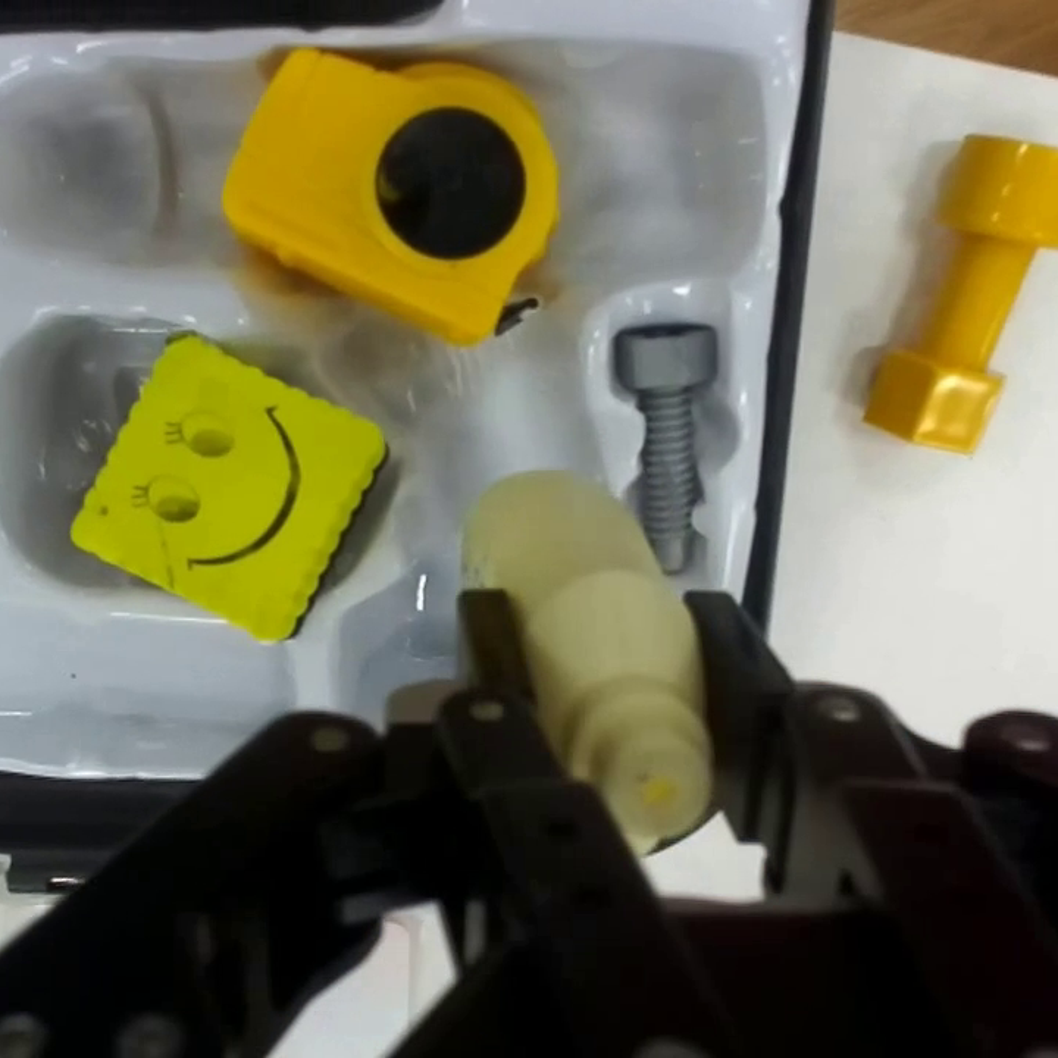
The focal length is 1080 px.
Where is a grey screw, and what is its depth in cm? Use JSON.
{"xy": [667, 425], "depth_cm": 22.1}
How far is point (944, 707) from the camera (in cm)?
29.5
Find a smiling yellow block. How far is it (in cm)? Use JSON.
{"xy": [225, 492], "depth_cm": 21.9}
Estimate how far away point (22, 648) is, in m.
0.257
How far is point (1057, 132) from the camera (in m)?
0.242
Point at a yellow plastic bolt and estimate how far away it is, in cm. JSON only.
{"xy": [983, 296], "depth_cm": 24.2}
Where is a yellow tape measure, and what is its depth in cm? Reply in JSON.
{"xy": [312, 168], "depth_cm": 21.3}
